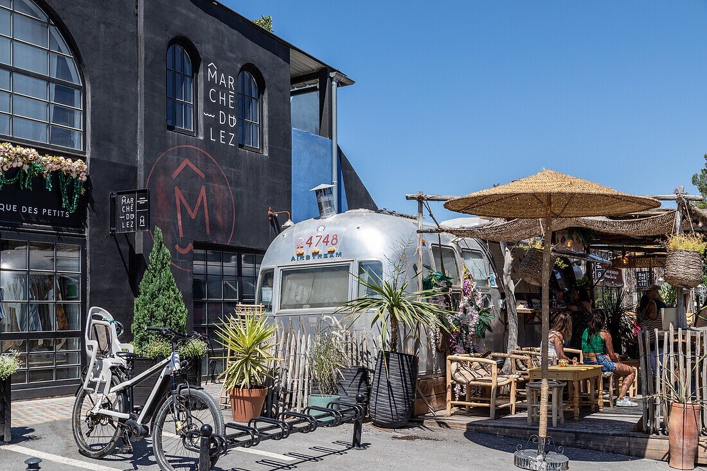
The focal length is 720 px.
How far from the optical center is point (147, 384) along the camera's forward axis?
7539 millimetres

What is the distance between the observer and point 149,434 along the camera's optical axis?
672 cm

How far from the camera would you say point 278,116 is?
16.2 meters

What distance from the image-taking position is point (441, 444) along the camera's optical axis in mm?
8234

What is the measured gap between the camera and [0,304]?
35.7 ft

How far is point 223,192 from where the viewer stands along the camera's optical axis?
14469mm

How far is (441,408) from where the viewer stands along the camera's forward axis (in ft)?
33.1

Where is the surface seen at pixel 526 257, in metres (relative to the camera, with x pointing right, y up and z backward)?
(2.78, -0.36, -11.56)

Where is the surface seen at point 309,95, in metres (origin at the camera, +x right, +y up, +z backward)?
(-1.15, 3.66, -18.77)

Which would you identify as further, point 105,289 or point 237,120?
point 237,120

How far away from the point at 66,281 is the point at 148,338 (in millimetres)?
1699

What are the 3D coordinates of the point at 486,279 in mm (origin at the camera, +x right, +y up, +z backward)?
(2234, -732, -12023)

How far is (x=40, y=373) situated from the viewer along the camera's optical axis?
11336 millimetres

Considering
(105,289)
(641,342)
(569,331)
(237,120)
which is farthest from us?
(237,120)

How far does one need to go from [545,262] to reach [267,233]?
9088mm

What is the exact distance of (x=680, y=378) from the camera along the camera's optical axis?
23.7 ft

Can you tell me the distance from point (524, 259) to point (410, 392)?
3.69 metres

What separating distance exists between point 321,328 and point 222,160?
19.0 feet

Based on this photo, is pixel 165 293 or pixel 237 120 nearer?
pixel 165 293

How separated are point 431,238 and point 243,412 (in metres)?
3.80

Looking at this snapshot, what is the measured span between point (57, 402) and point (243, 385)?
379cm

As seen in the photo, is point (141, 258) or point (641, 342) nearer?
point (641, 342)

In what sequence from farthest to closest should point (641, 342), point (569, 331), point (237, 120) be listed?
point (237, 120) > point (569, 331) > point (641, 342)
